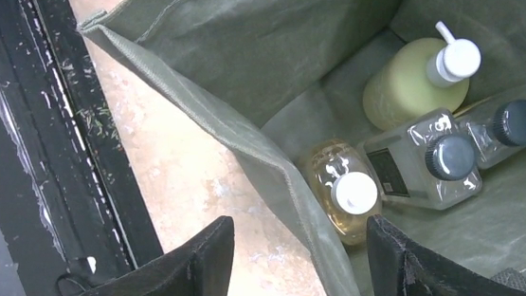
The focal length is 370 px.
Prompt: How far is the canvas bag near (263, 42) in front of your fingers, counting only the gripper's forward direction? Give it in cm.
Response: About 18.4 centimeters.

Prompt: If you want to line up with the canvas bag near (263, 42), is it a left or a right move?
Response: Going by the photo, left.

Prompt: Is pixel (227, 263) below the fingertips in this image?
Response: Yes.

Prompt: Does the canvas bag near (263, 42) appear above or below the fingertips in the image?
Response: In the image, the canvas bag near (263, 42) is above the fingertips.

